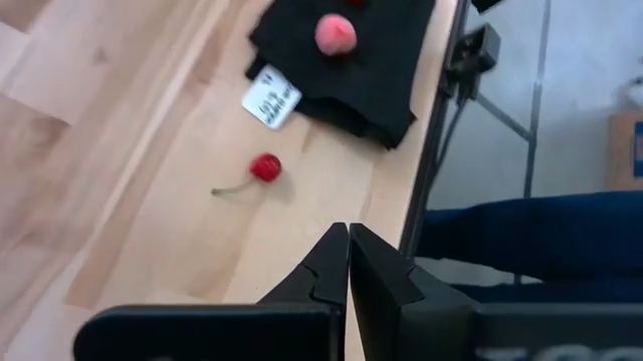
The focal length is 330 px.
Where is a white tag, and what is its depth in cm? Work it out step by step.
Location: (271, 100)
Edges: (253, 83), (291, 113)
Size in pixels = √((291 - 253)² + (113 - 83)²) = 48 px
Real size ≈ 3.9 cm
Distance from the camera = focal length · real size / size in pixels = 330 · 3.9 / 48 = 26.8 cm
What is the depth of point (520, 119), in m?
2.012
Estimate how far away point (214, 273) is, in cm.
23.4
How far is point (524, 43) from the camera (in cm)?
217.1
